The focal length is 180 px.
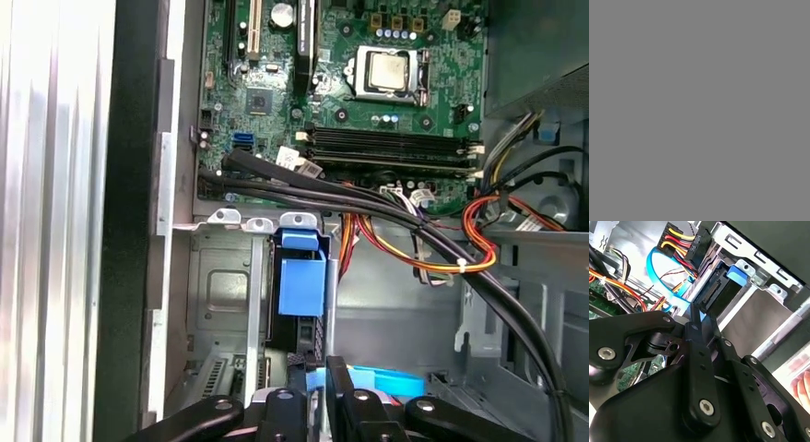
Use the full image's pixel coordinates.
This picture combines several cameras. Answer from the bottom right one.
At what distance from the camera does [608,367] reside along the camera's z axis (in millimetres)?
65

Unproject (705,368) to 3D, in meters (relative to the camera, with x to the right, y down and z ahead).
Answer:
(0.003, 0.017, 0.084)

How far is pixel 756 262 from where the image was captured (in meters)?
0.134

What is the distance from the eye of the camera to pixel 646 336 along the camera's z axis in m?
0.103

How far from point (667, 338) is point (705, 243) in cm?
6.8

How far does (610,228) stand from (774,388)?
9.66 inches

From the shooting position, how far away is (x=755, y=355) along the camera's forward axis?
0.177 meters

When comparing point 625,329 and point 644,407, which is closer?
point 644,407

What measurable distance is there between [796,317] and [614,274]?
27.3 cm

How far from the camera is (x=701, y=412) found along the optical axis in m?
0.061

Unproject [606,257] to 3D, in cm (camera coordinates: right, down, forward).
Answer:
(-14.8, -11.9, 27.8)

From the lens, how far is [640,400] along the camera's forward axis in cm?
6.2

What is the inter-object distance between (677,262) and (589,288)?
19.7 cm

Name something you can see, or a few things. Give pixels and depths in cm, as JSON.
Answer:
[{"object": "disk", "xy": [717, 295], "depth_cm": 16.2}]

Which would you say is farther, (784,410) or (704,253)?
(704,253)

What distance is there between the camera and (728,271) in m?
0.147

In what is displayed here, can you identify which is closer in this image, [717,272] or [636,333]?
[636,333]

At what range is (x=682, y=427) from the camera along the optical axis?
0.200 feet
